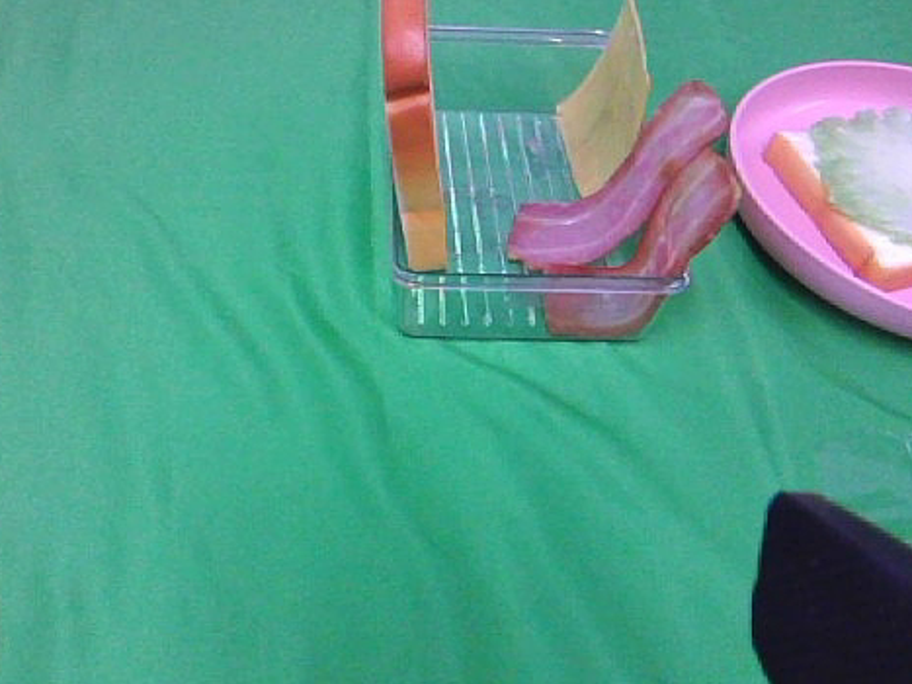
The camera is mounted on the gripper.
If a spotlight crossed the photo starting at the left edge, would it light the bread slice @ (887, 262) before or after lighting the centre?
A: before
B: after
B
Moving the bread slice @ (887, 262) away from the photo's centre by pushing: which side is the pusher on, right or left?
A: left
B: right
A
